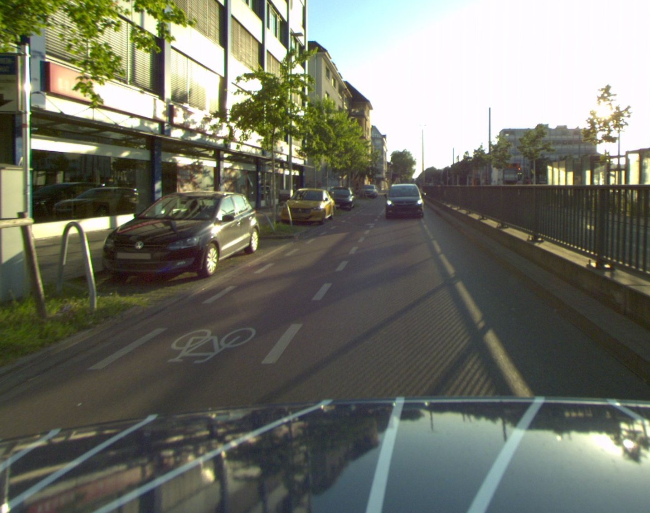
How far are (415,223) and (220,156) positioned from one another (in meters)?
9.93

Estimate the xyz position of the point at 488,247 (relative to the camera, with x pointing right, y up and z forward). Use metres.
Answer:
(3.85, 0.17, 9.25)

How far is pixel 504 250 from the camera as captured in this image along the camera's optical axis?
832 centimetres

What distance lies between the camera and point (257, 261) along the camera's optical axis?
32.2 feet

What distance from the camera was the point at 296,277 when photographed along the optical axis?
812 centimetres

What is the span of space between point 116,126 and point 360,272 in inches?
364

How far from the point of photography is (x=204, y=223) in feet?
26.7

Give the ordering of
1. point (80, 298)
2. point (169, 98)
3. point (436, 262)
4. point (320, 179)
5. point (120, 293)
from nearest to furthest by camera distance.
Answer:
point (80, 298) < point (120, 293) < point (436, 262) < point (169, 98) < point (320, 179)

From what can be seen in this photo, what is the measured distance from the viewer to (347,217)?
74.0ft

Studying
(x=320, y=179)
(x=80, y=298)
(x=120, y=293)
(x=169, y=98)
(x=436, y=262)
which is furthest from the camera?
(x=320, y=179)

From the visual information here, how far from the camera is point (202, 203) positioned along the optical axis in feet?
28.0

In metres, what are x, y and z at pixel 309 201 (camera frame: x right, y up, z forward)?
(-0.54, 2.34, 17.76)

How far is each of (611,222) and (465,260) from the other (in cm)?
448

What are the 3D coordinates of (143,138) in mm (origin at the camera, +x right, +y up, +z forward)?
(-6186, 4168, 15313)

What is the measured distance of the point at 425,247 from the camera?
10.7m

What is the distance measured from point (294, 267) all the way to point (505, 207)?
16.0 ft

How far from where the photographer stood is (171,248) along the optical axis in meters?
7.18

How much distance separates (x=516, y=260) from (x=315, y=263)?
170 inches

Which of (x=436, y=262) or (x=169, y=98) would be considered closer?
(x=436, y=262)

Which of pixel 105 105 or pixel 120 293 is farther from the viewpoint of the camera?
pixel 105 105

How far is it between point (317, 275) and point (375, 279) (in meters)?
1.17

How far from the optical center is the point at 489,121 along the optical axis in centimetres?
4063

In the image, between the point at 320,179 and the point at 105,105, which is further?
the point at 320,179
